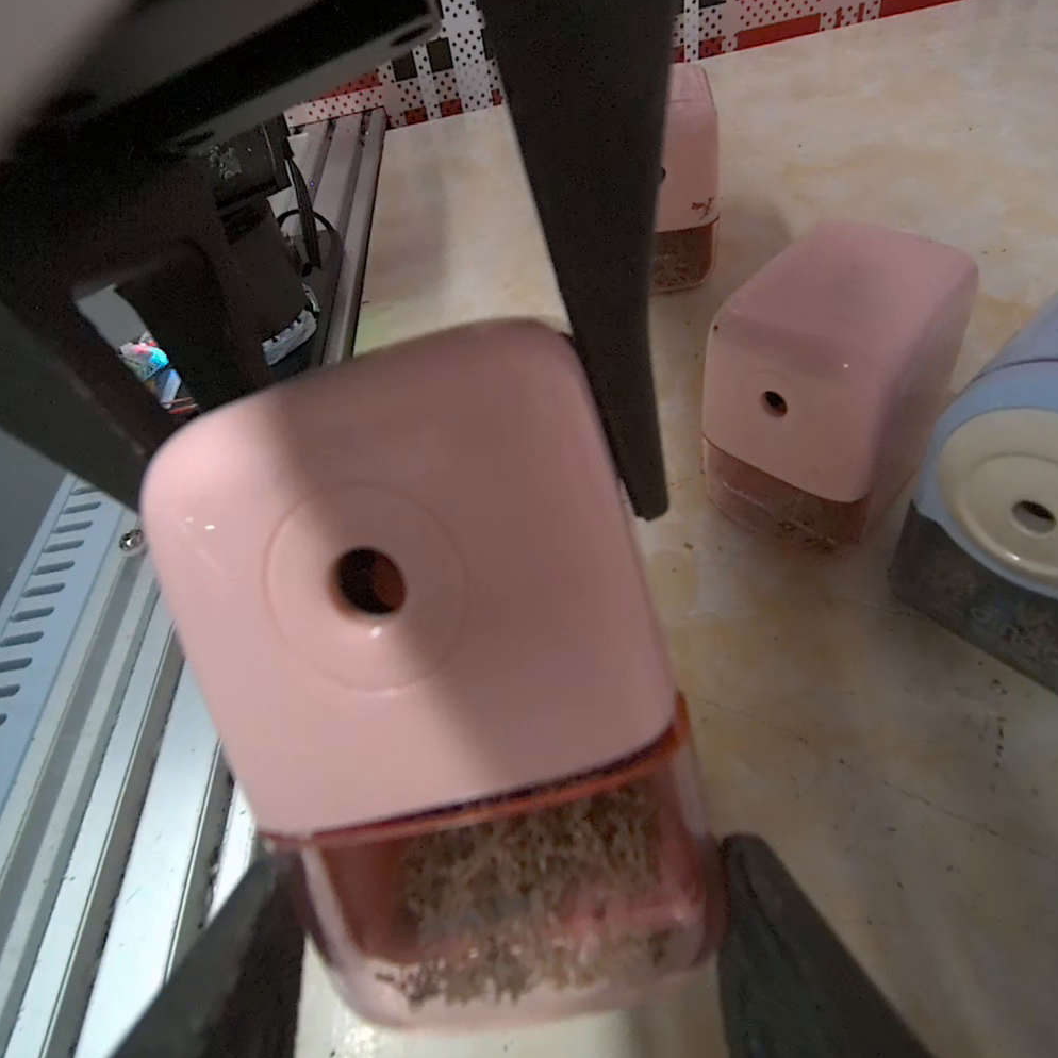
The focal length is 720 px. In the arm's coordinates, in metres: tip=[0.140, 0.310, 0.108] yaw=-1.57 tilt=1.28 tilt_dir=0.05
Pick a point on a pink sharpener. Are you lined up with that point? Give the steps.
Pink sharpener: at (837, 332)
Where the gripper would land, going straight down: (505, 905)
Gap right in the image ≈ 0.089 m
Gap up in the image ≈ 0.139 m
Image right, in the arm's axes = (cos(yaw), sin(yaw)) = (cos(-1.57), sin(-1.57)) = (0.001, -1.000)
Image up, in the arm's axes = (-sin(yaw), cos(yaw)) = (1.000, 0.001)
Move = gap right × image right + gap up × image up = 0.089 × (0.001, -1.000) + 0.139 × (1.000, 0.001) = (0.139, -0.089) m
Goal = tip + move = (0.140, 0.310) + (0.139, -0.089) = (0.279, 0.221) m
Distance to move = √(0.139² + (-0.089)²) = 0.165 m
Lined up (within 0.02 m)? 0.165 ≥ 0.02, so no
